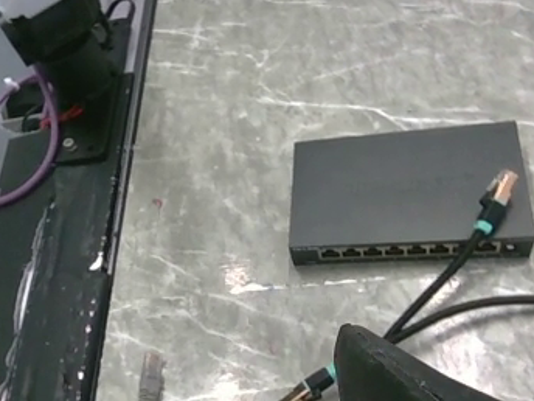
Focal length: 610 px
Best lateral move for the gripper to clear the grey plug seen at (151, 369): right.
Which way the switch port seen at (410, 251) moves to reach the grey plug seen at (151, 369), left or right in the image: left.
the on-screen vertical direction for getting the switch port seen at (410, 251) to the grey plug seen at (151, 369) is down
